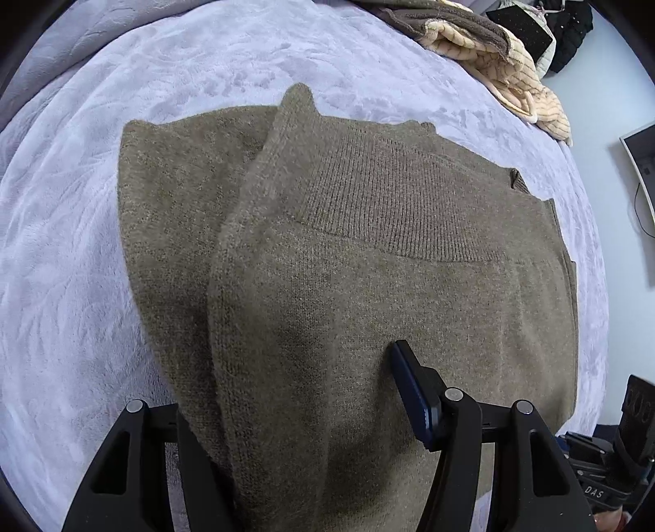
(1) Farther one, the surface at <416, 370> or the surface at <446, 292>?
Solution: the surface at <446, 292>
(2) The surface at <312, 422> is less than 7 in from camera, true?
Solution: yes
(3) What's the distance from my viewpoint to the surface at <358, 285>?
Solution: 4.6 in
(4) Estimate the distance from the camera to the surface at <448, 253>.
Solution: 5.4 in
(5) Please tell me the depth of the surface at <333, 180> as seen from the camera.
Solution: 4.9 in
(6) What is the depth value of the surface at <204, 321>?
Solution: 3.5 in
